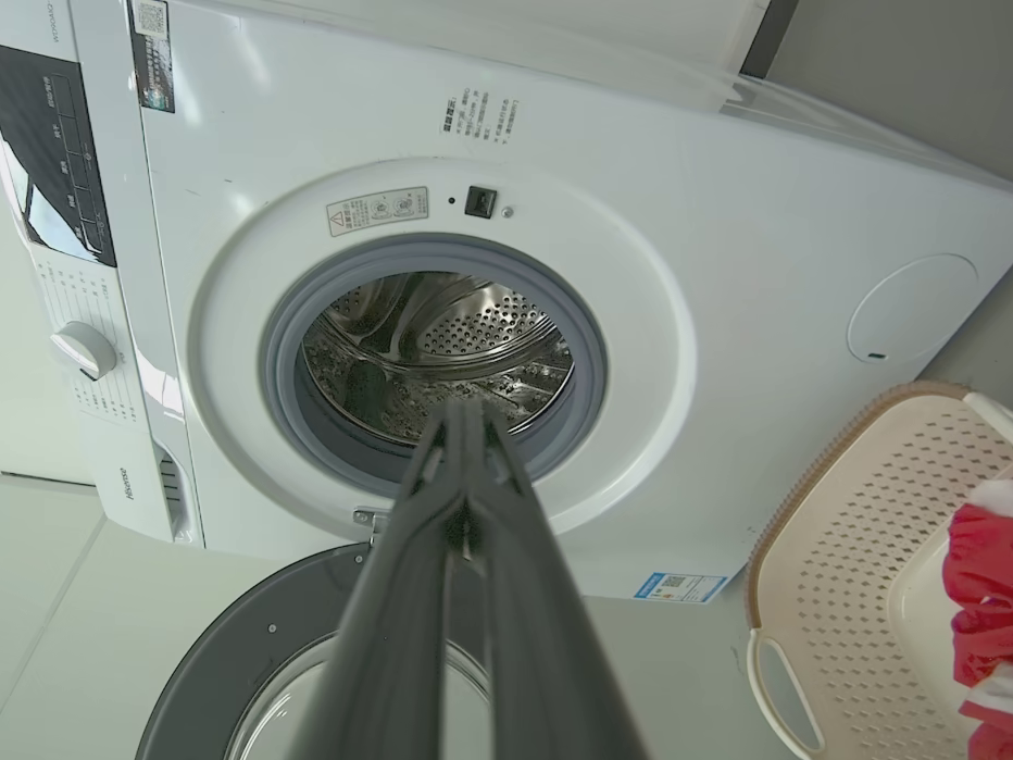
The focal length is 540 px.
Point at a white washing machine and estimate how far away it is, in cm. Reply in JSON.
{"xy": [377, 208], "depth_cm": 41.8}
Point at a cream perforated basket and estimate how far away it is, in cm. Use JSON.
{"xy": [850, 607], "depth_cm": 52.3}
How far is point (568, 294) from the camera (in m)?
0.471
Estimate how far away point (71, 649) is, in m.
1.171
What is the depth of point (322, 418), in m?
0.604
